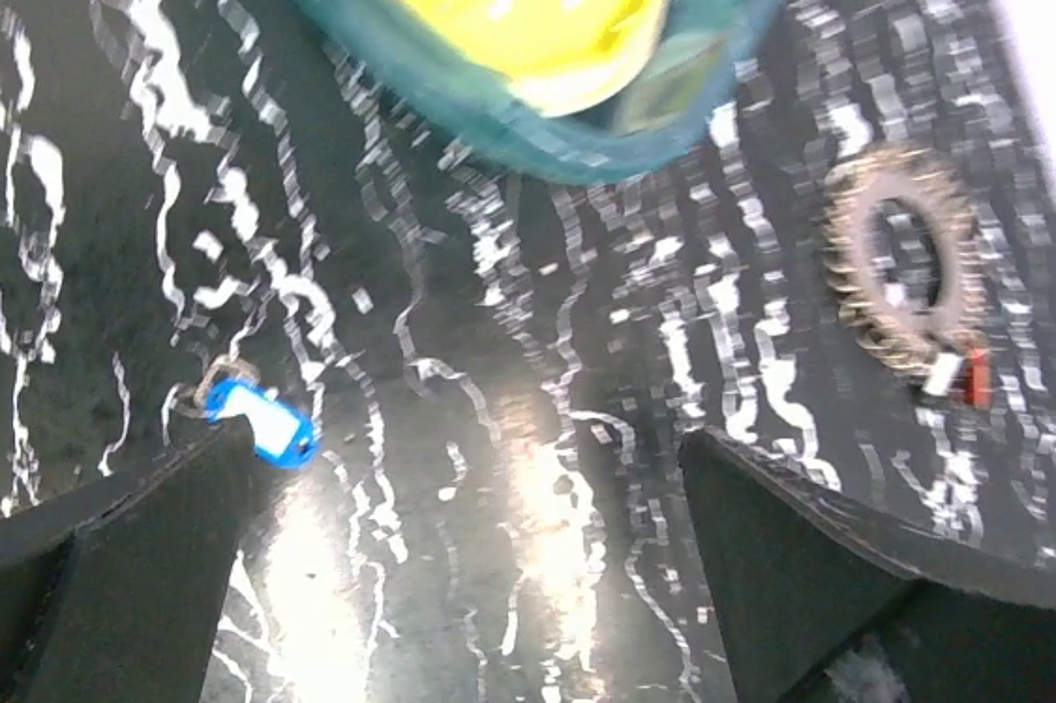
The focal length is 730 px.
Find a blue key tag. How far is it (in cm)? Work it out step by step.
Position in the image: (284, 435)
Edge pixels: (209, 390), (313, 456)
Apparent size = √((313 - 209)² + (456 - 390)²) = 123 px
True size ≈ 5.0 cm
Distance = focal length · true size / apparent size = 730 · 5.0 / 123 = 29.7 cm
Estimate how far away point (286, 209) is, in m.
0.32
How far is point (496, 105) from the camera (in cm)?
28.0
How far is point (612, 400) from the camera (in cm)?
38.3
